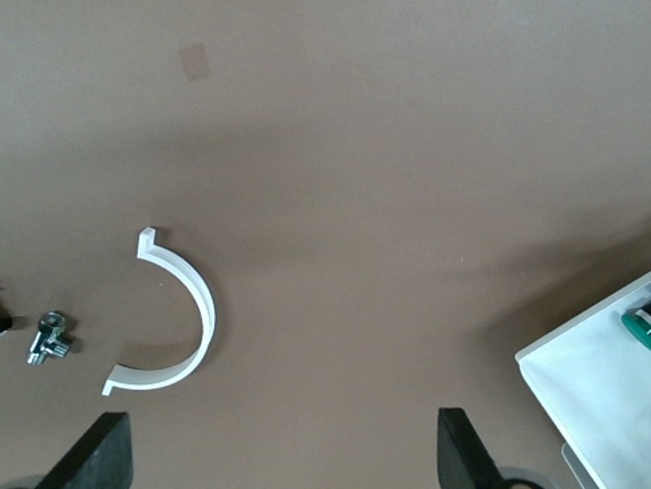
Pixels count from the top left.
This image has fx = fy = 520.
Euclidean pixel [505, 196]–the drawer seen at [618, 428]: 24.7 centimetres
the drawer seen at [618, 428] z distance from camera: 50.3 centimetres
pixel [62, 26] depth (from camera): 45.1 centimetres
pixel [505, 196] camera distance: 49.8 centimetres
